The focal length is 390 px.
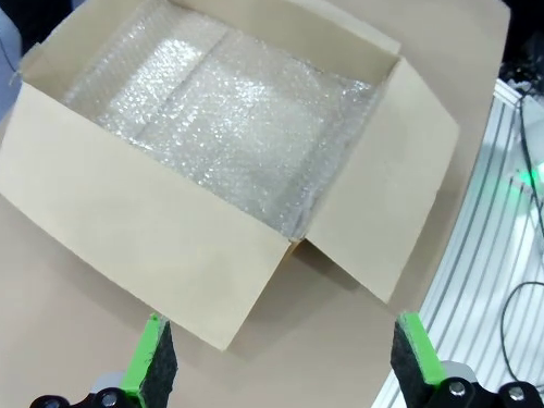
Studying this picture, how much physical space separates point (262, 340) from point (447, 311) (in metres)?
0.355

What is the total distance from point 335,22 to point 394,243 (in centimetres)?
26.4

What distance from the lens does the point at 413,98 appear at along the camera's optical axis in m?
0.411

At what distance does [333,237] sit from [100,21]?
0.395 metres

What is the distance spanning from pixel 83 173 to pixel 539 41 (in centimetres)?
259.9

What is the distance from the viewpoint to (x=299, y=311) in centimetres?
41.7

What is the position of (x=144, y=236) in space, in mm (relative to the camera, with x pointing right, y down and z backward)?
(-120, 30, -358)

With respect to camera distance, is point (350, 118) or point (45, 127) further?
point (350, 118)

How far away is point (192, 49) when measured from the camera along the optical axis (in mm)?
496

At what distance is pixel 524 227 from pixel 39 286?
0.809m

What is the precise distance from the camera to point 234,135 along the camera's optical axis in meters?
0.465

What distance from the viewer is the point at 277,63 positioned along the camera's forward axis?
50.6 cm

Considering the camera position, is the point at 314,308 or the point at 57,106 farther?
the point at 314,308

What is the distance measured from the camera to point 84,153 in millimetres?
357

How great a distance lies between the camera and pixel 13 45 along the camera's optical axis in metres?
1.535

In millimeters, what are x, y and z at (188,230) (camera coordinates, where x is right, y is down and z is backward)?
(-75, 23, -350)

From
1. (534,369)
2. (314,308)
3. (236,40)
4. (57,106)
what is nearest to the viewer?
(57,106)

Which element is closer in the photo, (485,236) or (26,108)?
(26,108)

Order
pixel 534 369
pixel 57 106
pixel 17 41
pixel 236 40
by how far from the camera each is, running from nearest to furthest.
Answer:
pixel 57 106 < pixel 236 40 < pixel 534 369 < pixel 17 41

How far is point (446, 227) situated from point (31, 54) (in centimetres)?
54.3

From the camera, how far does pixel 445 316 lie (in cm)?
58.7

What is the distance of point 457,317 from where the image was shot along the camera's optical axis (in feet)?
1.927

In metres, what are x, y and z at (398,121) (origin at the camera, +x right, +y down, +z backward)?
(0.133, -0.088, -0.395)
